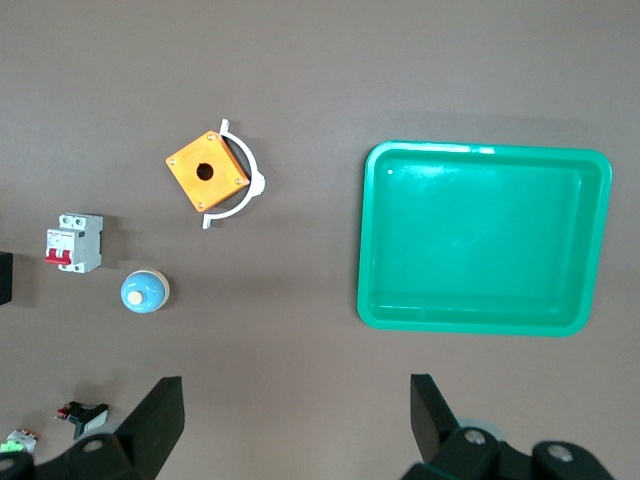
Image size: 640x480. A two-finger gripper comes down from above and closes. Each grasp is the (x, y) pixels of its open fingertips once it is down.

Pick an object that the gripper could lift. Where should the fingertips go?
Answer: [[67, 210], [76, 276]]

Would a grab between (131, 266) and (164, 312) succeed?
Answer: Yes

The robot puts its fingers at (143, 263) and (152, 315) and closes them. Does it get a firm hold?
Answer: Yes

